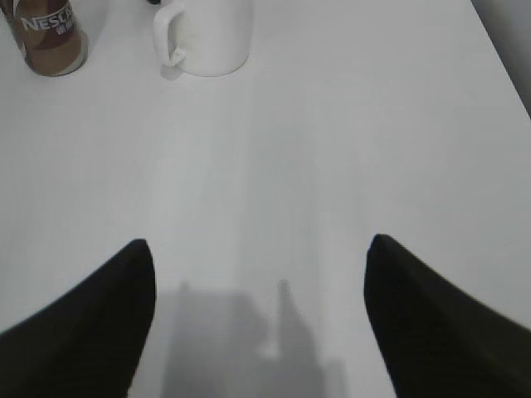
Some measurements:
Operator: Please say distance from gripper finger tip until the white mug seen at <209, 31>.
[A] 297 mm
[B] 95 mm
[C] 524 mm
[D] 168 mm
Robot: [A]
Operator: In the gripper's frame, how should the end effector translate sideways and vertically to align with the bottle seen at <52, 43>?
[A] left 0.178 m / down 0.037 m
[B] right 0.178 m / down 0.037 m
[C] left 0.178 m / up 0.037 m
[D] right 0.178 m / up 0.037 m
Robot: [C]
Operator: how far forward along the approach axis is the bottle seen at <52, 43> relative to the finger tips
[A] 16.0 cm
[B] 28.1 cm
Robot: [B]
